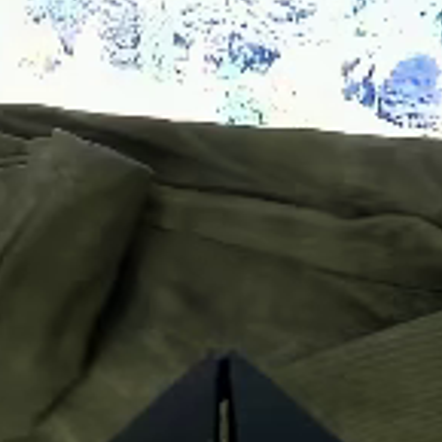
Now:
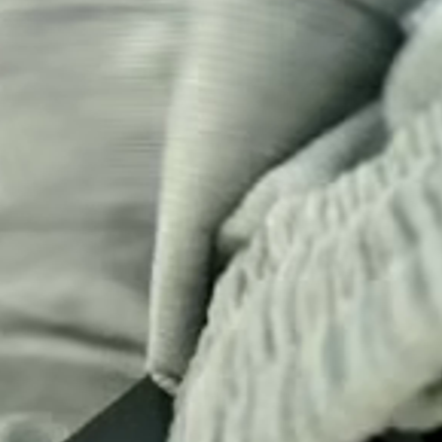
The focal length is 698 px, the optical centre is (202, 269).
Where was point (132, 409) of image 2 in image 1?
on the gripper
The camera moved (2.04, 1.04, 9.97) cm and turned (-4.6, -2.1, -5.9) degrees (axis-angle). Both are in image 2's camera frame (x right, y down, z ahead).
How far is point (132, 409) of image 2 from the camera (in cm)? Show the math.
Match in image 1: it moves with the camera, so can't triangulate
Depth ≈ 12.8 cm
